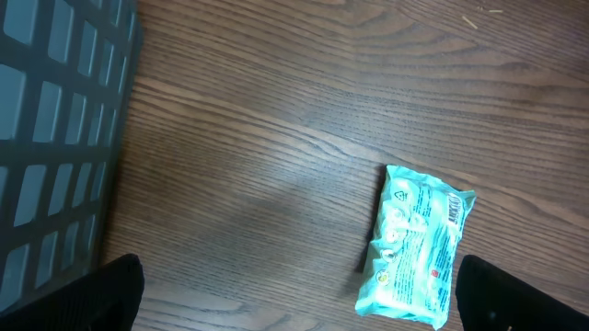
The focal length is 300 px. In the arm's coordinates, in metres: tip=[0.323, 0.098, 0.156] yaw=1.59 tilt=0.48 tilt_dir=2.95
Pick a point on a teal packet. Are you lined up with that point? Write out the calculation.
Teal packet: at (424, 210)
Spot straight below the gripper: (274, 207)
Error right in the picture ~ 0.125 m
Error up in the picture ~ 0.000 m
Picture right, in the arm's axes = (cos(yaw), sin(yaw)) = (cos(1.59), sin(1.59)) = (-0.019, 1.000)
Picture up, in the arm's axes = (-sin(yaw), cos(yaw)) = (-1.000, -0.019)
Move = error right * picture right + error up * picture up = 0.125 * (-0.019, 1.000) + 0.000 * (-1.000, -0.019) = (-0.002, 0.125) m
New position = tip + move = (0.323, 0.098) + (-0.002, 0.125) = (0.321, 0.223) m
Distance to move = sqrt((-0.002)**2 + 0.125**2) = 0.125 m
Lined up (within 0.02 m)? 0.125 >= 0.02, so no
